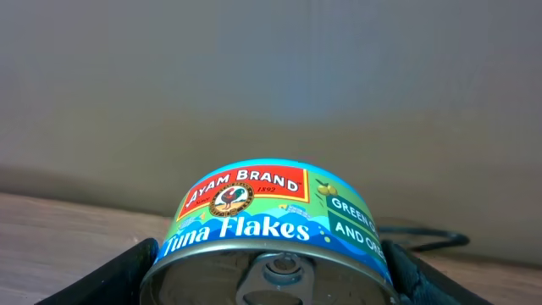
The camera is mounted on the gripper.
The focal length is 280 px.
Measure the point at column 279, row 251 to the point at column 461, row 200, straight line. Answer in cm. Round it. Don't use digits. twenty centimetres
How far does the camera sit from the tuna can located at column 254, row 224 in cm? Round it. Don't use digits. seven centimetres
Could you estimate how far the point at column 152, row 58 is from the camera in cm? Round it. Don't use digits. twenty centimetres
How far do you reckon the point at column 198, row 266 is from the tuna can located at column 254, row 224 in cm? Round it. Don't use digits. two centimetres
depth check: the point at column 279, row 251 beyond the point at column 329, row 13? nope
